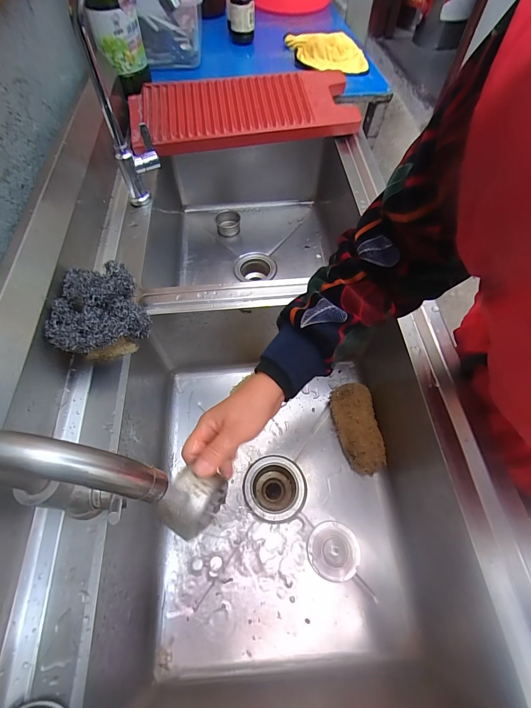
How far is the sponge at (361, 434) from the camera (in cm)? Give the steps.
Endpoints: (344, 383), (371, 475)
Physical size ≈ 18.0 cm
Size in the image = sqrt((371 - 344)^2 + (475 - 383)^2) = 96 px
Focal length ≈ 330 px
Distance from the camera = focal length * physical size / size in the image = 330 * 18.0 / 96 = 61.9 cm
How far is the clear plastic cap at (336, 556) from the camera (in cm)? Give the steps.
Endpoints: (333, 521), (333, 582)
Physical size ≈ 10.2 cm
Size in the image = 582 - 521 = 61 px
Distance from the camera = focal length * physical size / size in the image = 330 * 10.2 / 61 = 55.2 cm
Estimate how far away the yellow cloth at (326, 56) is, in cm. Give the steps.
Endpoints: (284, 37), (368, 70)
Physical size ≈ 25.9 cm
Size in the image = sqrt((368 - 284)^2 + (70 - 37)^2) = 90 px
Distance from the camera = focal length * physical size / size in the image = 330 * 25.9 / 90 = 95.0 cm
